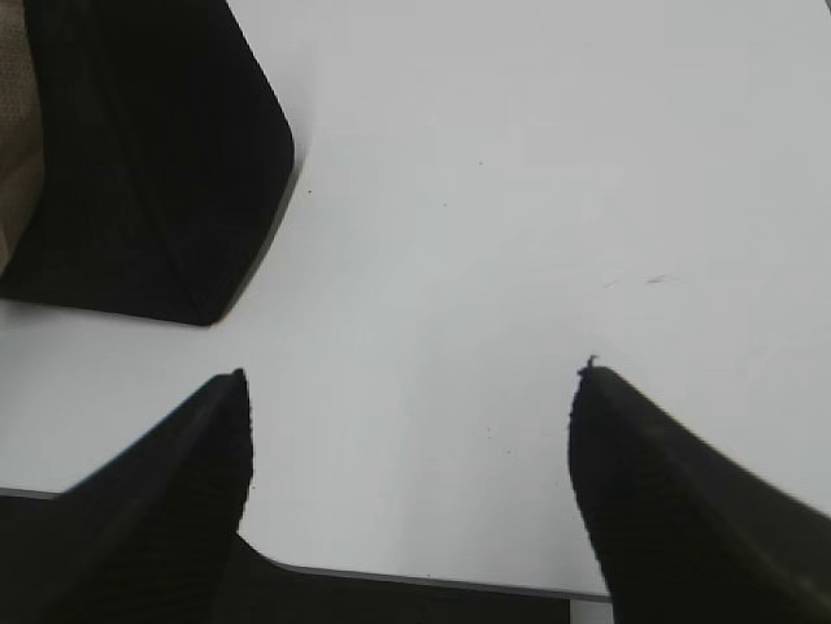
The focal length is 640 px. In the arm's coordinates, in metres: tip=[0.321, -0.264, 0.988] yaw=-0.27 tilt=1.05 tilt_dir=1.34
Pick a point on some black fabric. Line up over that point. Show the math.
Black fabric: pixel (169, 143)
Spot straight below the gripper: (438, 611)
Error right in the image ≈ -0.125 m
Error up in the image ≈ 0.202 m
Image right, in the arm's axes = (cos(yaw), sin(yaw)) = (cos(-0.27), sin(-0.27)) = (0.964, -0.267)
Image up, in the arm's axes = (-sin(yaw), cos(yaw)) = (0.267, 0.964)
Move = error right * image right + error up * image up = -0.125 * (0.964, -0.267) + 0.202 * (0.267, 0.964) = (-0.067, 0.228) m
Target = tip + move = (0.321, -0.264) + (-0.067, 0.228) = (0.254, -0.036) m
Length of the move = sqrt((-0.067)^2 + 0.228^2) = 0.238 m
Lined up to begin with (within 0.02 m)? 0.238 >= 0.02, so no
